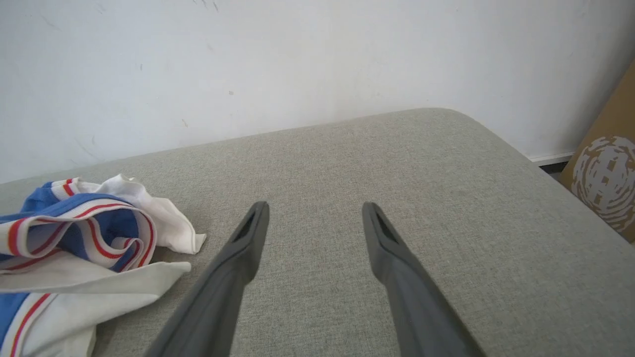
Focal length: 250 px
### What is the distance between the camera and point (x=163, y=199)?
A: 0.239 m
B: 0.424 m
A

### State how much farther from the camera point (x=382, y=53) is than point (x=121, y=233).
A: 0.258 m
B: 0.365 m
A

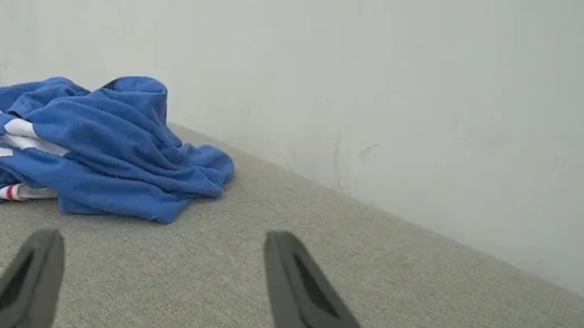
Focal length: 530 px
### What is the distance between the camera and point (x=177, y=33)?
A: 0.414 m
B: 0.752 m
B

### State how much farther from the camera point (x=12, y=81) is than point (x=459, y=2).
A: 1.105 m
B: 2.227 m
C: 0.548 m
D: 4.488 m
C

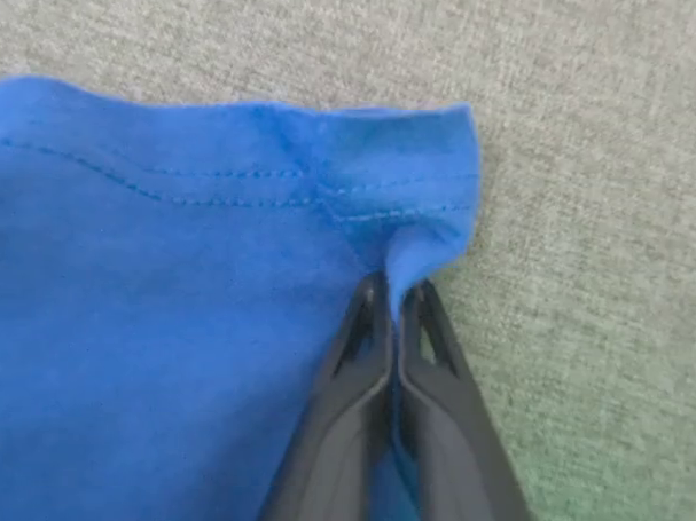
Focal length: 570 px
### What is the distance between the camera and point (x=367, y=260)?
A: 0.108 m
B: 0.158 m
A

